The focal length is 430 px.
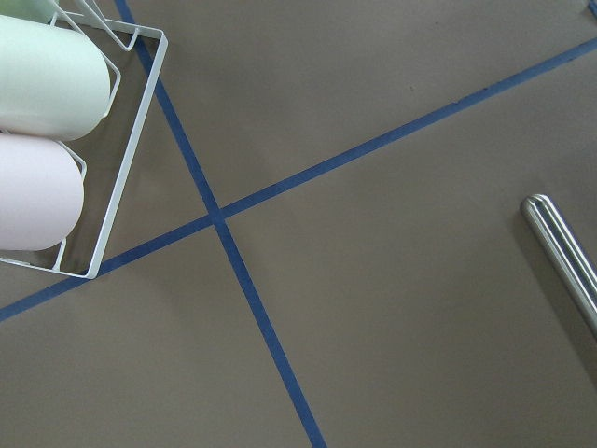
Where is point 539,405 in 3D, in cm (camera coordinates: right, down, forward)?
(18.7, 13.9, 33.6)

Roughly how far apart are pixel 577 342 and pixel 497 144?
0.573ft

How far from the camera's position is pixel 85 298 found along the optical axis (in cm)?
35.4

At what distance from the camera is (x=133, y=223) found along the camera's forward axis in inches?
14.43

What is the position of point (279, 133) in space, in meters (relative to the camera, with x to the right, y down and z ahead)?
(-0.017, -0.082, 0.383)

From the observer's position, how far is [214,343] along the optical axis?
1.137 feet

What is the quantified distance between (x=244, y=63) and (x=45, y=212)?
22.2 cm

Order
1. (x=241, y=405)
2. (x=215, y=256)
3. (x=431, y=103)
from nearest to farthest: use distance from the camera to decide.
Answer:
(x=241, y=405), (x=215, y=256), (x=431, y=103)

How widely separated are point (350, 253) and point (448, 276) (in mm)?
82

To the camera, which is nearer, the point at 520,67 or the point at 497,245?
the point at 497,245

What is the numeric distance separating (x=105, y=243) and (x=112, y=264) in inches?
0.75

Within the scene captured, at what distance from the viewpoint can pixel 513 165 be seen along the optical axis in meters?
0.375

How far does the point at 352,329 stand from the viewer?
34.8 cm

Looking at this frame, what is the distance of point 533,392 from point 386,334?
0.121 metres

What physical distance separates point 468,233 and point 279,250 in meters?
0.159

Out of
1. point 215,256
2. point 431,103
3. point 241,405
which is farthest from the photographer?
point 431,103

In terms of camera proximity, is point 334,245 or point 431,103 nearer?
point 334,245

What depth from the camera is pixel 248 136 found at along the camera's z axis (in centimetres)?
38.2

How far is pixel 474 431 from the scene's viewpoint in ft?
1.090

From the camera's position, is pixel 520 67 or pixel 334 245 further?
pixel 520 67

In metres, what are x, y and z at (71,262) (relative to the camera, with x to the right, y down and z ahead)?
(-0.188, 0.030, 0.359)

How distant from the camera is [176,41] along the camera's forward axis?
0.401 m

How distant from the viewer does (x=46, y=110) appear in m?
0.260
